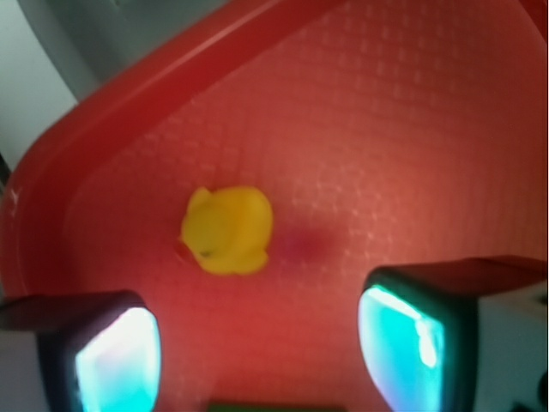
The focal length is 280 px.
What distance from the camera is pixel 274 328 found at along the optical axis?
4.39 inches

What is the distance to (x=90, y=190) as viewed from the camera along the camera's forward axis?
0.11m

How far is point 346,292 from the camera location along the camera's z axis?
112 millimetres

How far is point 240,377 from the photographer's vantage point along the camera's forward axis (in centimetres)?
11.1

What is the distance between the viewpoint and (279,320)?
11.1 cm

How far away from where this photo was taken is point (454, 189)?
11.2 centimetres
